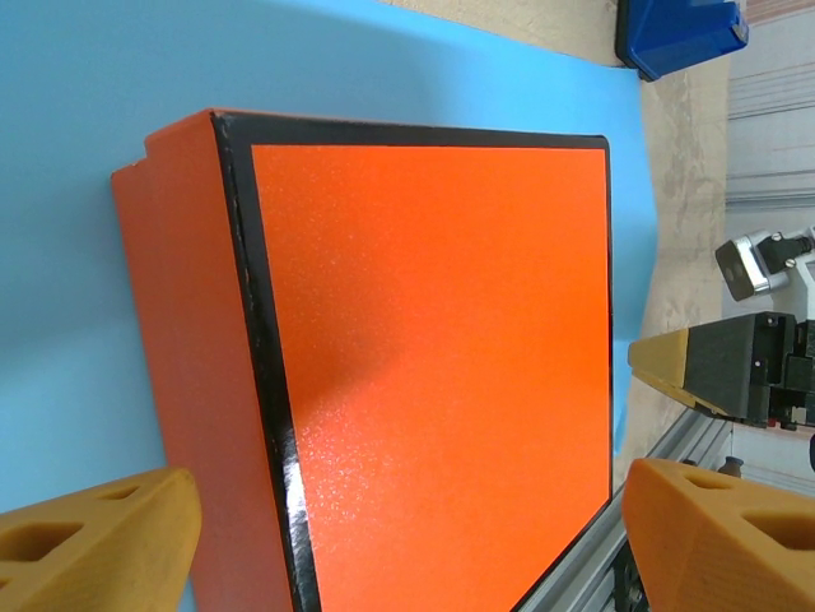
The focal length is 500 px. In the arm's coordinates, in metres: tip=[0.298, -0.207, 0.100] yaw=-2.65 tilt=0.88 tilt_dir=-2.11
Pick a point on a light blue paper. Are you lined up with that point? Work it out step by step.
Light blue paper: pixel (97, 73)
Going straight down, the gripper lands at: (357, 464)
Offset right in the image ≈ -0.030 m
Offset up in the image ≈ 0.091 m
Image right, in the arm's axes = (cos(yaw), sin(yaw)) = (cos(-2.65), sin(-2.65)) = (-0.882, -0.472)
Image up, in the arm's axes = (-sin(yaw), cos(yaw)) = (0.472, -0.882)
Move = offset right × image right + offset up × image up = -0.030 × (-0.882, -0.472) + 0.091 × (0.472, -0.882) = (0.069, -0.066) m
Goal = tip + move = (0.298, -0.207) + (0.069, -0.066) = (0.367, -0.273) m
Distance to move = √(0.069² + (-0.066)²) = 0.095 m
Lined up (within 0.02 m)? 0.095 ≥ 0.02, so no
